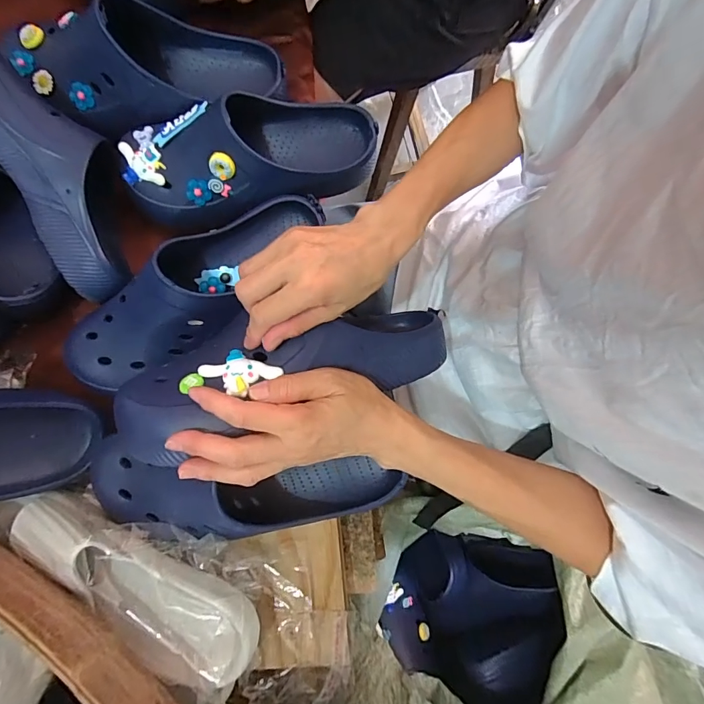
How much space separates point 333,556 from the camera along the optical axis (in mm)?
418

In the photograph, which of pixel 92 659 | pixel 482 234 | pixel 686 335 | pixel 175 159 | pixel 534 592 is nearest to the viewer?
pixel 686 335

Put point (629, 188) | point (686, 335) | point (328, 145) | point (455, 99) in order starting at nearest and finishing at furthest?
1. point (686, 335)
2. point (629, 188)
3. point (328, 145)
4. point (455, 99)

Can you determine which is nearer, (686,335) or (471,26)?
(686,335)

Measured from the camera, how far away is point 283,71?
41.4 centimetres

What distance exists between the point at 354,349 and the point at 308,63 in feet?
1.245

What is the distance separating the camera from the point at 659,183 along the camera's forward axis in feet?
0.759

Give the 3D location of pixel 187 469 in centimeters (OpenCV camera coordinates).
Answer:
(-11.4, 7.9, 28.5)

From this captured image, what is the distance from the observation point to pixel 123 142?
1.249ft

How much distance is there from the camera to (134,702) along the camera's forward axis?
0.303 metres

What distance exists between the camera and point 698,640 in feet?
0.946

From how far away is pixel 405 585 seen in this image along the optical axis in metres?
0.783

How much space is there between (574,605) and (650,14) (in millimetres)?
652

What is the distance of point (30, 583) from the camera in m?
0.321

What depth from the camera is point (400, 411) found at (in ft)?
1.055

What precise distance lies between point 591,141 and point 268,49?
0.339 m

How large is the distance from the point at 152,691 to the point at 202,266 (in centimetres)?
34.7

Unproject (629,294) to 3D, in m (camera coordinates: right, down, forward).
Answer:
(0.162, -0.036, 0.254)

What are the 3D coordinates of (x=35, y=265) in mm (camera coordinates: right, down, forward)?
(-326, -90, 399)

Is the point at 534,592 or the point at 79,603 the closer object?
the point at 79,603

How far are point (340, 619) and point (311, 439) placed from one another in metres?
0.221

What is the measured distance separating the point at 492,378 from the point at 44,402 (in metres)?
0.425

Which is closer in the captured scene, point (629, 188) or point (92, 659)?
point (629, 188)
